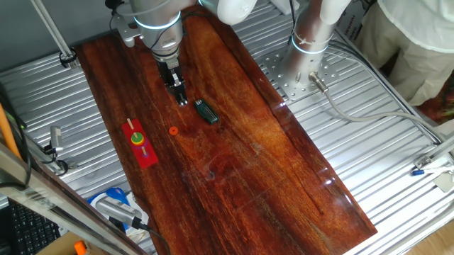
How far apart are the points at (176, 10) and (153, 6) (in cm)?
6.1
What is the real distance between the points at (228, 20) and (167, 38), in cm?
15.3
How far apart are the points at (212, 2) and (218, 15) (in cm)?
2.6
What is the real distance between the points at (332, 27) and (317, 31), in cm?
4.7
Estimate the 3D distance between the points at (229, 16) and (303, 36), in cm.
47.7
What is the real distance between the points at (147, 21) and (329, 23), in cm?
56.3
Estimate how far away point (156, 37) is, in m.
0.709
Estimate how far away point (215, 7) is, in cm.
63.0
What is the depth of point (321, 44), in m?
1.048
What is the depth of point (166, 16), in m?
0.665
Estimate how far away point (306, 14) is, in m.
0.983
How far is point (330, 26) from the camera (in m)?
0.987
